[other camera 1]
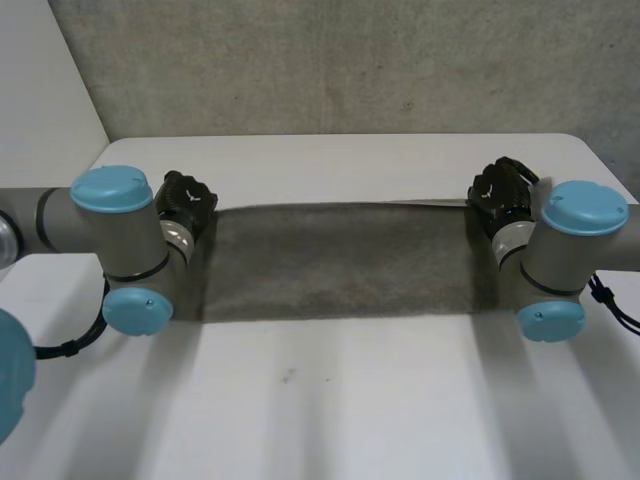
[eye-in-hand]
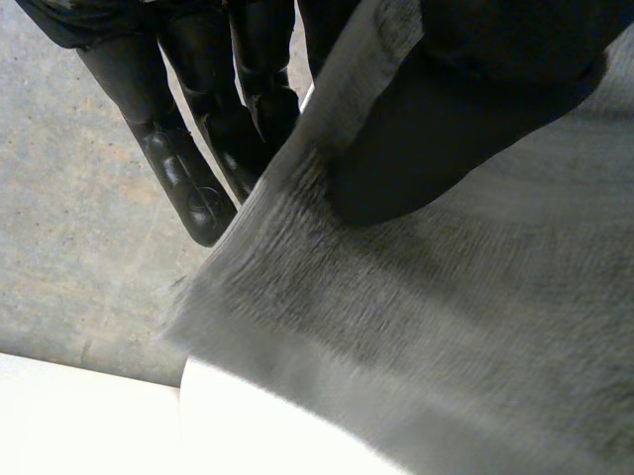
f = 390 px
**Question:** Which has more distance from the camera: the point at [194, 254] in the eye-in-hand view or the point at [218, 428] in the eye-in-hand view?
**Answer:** point at [194, 254] in the eye-in-hand view

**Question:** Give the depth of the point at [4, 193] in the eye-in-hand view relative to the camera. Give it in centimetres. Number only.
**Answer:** 46.2

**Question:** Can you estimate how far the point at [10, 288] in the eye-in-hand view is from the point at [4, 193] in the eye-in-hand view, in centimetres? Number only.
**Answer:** 12.1

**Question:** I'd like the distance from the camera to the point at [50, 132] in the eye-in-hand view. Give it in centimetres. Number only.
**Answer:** 46.3

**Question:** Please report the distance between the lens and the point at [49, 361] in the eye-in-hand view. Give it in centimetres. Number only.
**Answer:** 52.6

